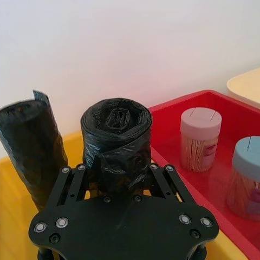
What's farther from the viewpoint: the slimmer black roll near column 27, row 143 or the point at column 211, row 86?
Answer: The point at column 211, row 86.
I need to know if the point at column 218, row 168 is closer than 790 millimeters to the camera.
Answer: Yes.
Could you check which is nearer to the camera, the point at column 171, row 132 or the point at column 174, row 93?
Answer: The point at column 171, row 132.
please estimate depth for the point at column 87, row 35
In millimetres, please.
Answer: 323 millimeters.
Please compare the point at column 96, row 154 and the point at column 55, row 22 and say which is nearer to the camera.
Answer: The point at column 96, row 154.
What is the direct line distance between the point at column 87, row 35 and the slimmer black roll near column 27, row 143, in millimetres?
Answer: 222 millimeters.
